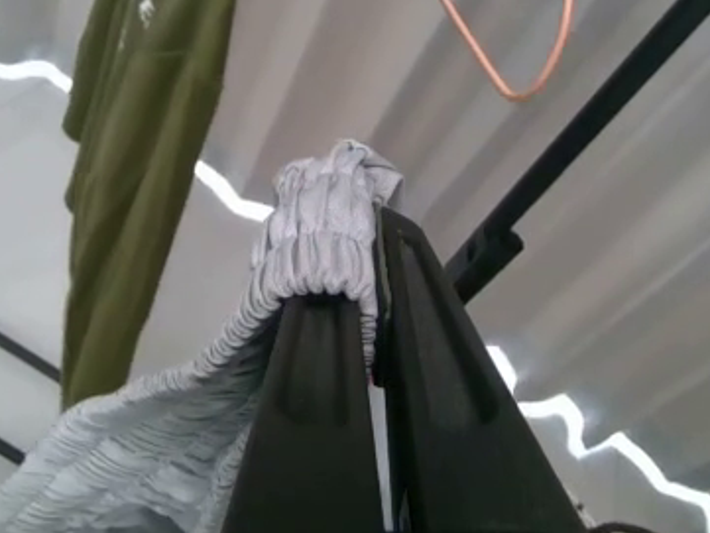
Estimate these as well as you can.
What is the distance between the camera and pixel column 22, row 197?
120 centimetres
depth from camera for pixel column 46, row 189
123 centimetres
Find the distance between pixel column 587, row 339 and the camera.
134 centimetres
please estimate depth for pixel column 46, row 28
136 centimetres
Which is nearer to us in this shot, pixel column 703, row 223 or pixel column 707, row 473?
Pixel column 703, row 223
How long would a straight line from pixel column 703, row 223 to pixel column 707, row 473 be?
66 centimetres
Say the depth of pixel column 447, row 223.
130 centimetres
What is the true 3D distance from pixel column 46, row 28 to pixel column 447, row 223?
99 centimetres
